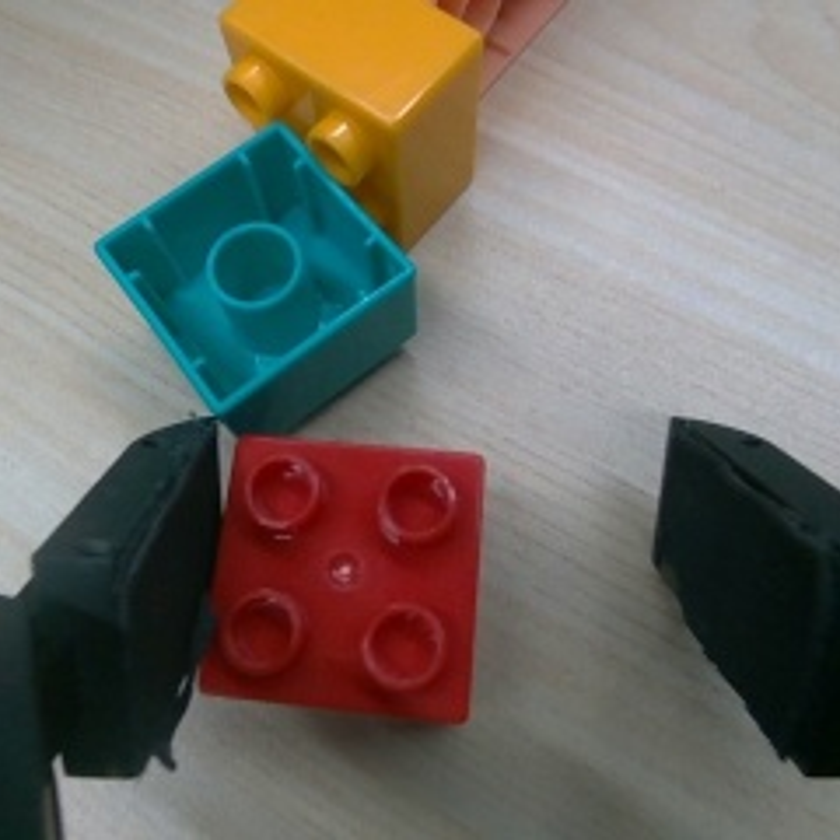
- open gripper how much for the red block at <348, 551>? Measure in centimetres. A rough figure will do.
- 3 cm
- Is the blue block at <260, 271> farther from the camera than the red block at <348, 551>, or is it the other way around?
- the blue block
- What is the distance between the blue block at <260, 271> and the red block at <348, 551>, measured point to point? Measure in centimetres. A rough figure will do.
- 4 cm
